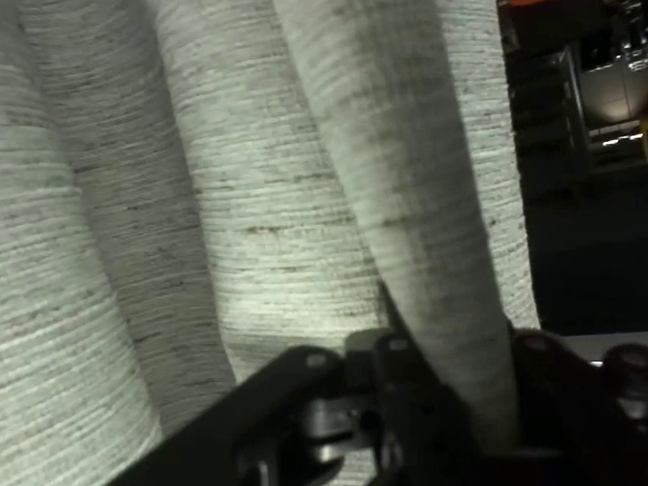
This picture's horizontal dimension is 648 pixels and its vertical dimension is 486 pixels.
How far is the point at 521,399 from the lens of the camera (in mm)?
121

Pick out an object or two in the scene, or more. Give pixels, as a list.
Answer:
- curtain (266, 197)

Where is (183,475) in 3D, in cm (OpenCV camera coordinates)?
(-2.2, 3.6, 8.9)

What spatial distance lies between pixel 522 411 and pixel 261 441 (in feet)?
0.184

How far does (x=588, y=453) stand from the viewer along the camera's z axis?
88 millimetres

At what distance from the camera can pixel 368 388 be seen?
0.397 ft

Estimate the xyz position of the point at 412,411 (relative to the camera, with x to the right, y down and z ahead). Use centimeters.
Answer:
(1.5, 2.8, 9.7)

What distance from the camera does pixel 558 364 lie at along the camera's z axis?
0.393 feet

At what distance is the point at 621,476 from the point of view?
0.267 ft

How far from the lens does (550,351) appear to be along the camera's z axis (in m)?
0.124

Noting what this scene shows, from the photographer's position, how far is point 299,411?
0.363 ft

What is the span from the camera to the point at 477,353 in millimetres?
129
